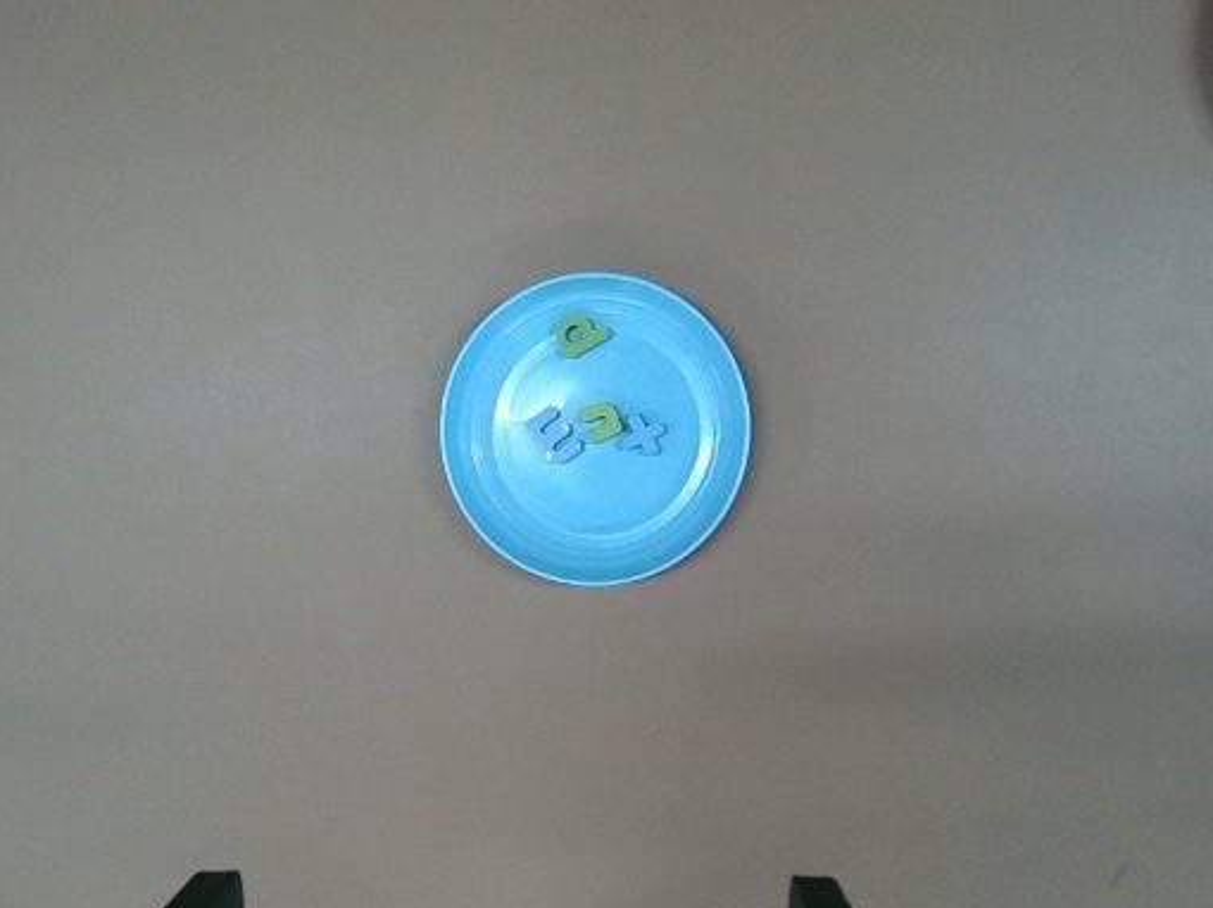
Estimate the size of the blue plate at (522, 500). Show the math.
Real size ≈ 19.8 cm
Edges: (596, 274), (596, 585)
Size in pixels = 585 - 274 = 311 px
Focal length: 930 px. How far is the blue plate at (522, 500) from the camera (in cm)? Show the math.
Distance = focal length · real size / size in pixels = 930 · 19.8 / 311 = 59.2 cm
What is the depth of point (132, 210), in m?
0.615
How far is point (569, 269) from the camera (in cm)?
60.1
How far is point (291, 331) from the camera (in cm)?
61.9
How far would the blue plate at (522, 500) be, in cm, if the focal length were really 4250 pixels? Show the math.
Distance = focal length · real size / size in pixels = 4250 · 19.8 / 311 = 270.6 cm
